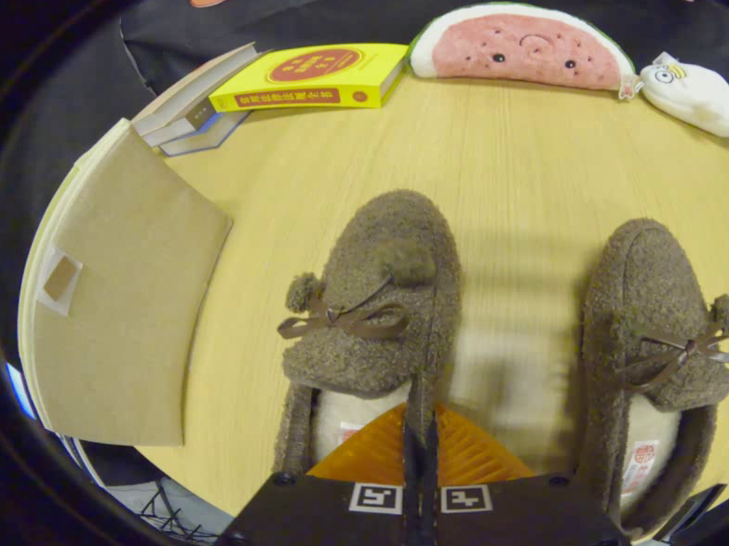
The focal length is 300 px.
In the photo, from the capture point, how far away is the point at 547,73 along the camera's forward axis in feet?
0.79

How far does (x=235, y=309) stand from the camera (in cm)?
22.7

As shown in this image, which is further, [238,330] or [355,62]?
[355,62]

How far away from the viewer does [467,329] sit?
0.557 feet

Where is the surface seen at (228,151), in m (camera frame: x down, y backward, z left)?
(-0.189, -0.353, 0.200)

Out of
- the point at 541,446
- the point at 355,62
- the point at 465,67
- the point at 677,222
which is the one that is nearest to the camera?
the point at 541,446

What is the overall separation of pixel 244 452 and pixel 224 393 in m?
0.05

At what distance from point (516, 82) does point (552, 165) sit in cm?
20.9

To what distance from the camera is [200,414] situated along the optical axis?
191mm

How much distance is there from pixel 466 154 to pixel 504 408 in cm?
23.9

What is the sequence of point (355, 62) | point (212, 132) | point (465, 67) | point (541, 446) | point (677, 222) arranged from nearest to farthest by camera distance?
point (541, 446), point (677, 222), point (465, 67), point (355, 62), point (212, 132)

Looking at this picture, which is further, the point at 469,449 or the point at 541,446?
the point at 541,446

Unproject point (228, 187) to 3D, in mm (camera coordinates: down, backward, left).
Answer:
(-109, -306, 161)

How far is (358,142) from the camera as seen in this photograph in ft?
0.94

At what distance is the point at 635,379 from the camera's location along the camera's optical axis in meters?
0.09

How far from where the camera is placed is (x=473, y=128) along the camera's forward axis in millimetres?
262

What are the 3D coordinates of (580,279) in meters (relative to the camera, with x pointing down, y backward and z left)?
(0.005, -0.164, -0.143)

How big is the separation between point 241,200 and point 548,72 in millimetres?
405

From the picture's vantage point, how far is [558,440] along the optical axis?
0.12m

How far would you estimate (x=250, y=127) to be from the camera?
372 mm

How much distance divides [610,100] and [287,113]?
1.536 ft

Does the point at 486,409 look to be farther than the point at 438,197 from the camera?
No

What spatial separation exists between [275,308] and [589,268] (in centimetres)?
23.0
